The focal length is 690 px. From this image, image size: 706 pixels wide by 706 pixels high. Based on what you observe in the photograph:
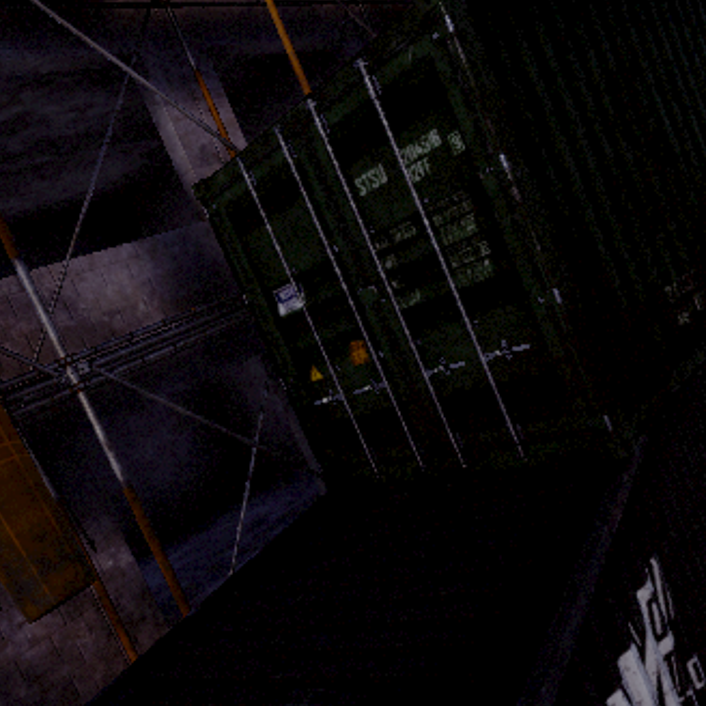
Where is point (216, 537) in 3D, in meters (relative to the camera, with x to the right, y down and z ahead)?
(-2.86, 3.82, 13.76)

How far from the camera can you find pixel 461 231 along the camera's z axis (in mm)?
4010

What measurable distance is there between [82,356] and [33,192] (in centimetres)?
935

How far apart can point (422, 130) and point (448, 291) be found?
0.92m

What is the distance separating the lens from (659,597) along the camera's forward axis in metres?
3.59

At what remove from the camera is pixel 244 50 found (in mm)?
10079

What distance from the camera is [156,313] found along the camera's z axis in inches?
307

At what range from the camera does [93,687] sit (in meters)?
6.27

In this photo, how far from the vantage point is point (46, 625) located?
611 cm

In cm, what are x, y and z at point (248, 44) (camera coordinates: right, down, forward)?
(-153, -434, 996)

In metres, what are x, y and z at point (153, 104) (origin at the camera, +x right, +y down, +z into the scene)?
(-2.55, -3.12, 8.71)

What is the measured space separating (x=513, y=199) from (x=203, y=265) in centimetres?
543

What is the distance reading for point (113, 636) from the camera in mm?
6525

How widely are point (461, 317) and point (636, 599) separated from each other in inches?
70.4

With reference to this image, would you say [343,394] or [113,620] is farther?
[113,620]

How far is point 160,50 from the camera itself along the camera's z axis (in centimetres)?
880

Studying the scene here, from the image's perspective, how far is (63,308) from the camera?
7.02m

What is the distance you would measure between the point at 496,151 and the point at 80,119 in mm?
9213

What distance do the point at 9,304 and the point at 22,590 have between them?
4.39 meters
